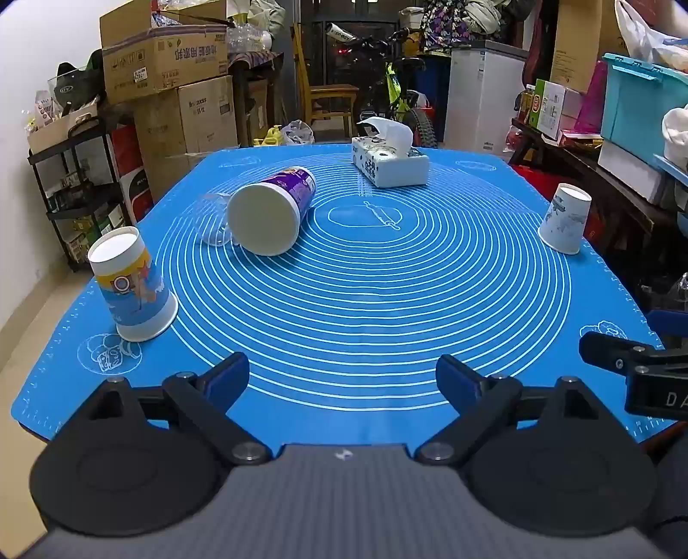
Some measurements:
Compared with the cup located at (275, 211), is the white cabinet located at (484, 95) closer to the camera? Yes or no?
No

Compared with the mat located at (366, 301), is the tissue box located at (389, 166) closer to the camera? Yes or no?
No

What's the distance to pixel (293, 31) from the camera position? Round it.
Pixel (293, 31) sits about 163 cm away.

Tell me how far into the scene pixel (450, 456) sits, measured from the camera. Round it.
Its depth is about 6 cm.

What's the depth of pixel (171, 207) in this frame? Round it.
Roughly 45 cm from the viewpoint.

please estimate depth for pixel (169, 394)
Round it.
About 8 cm.

